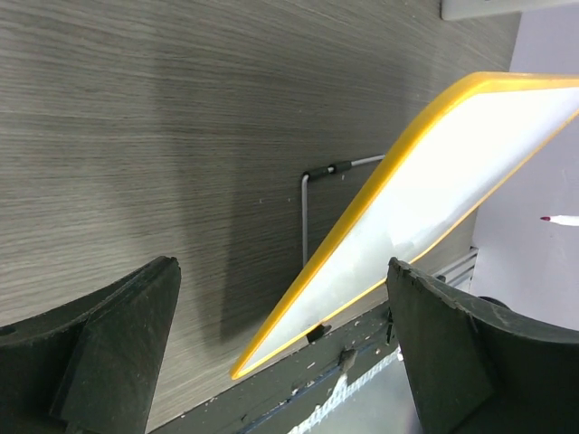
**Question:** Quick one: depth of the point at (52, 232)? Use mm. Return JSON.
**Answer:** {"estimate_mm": 193}

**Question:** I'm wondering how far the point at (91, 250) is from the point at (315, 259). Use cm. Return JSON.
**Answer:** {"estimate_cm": 13.6}

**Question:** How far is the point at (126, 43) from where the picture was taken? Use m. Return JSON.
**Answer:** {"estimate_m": 0.196}

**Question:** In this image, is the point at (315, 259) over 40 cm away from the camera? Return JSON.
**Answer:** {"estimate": false}

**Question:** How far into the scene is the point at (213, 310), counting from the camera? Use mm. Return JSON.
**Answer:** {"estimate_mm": 289}

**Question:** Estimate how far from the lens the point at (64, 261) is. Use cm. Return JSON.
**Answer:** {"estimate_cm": 20.0}

